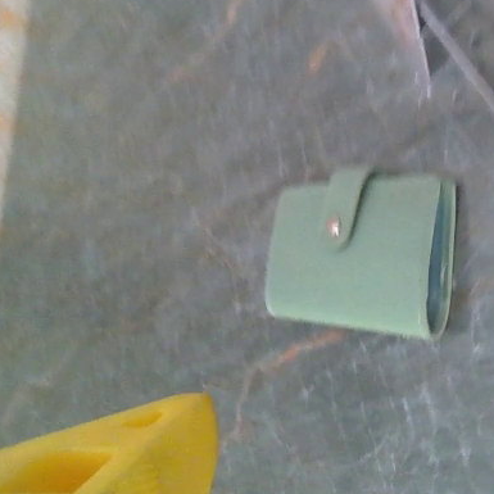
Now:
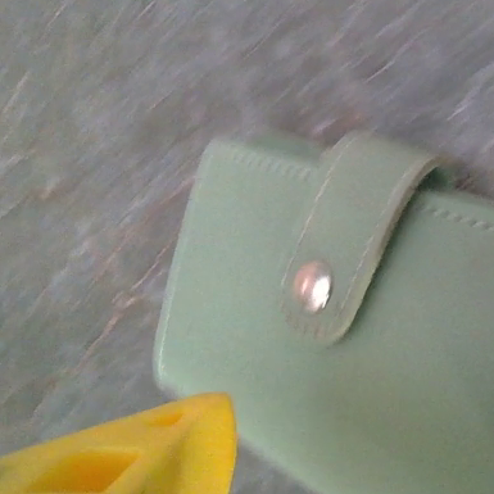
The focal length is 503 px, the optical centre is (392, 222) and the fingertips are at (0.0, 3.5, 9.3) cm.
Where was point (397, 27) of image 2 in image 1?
[341, 130]
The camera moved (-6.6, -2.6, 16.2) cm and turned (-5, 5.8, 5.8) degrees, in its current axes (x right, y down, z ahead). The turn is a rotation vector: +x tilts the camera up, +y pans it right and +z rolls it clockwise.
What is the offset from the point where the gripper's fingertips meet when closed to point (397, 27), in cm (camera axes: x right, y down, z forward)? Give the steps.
Match in image 1: (341, 130)
Lens distortion: small
With the camera's turn undone = (341, 130) rotated by (5, -5.8, -5.8) degrees = (276, 90)
Disparity in x = 276 - 397 = -121 px
Pixels from centre = 276 - 392 = -116 px
Depth = (focal length * move right - pixels from centre * move ahead) / disparity = (503 * (-6.6) - (-116) * 16.2) / (-121) = (-3319.8 - (-1879.2)) / (-121) = -1440.6 / (-121) = 11.9 cm
Right of the camera = (x - centre x) * depth / focal length = (397 - 392) * 11.9 / 503 = 0.1 cm
Down from the camera = (y - centre y) * depth / focal length = (27 - 222) * 11.9 / 503 = -4.6 cm
From the fingertips = (right, down, depth) - fingertips = (0.1, -4.6, 11.9) - (0.0, 3.5, 9.3) = (0.1, -8.1, 2.6) cm
Would closing now pinch that exact spot? no
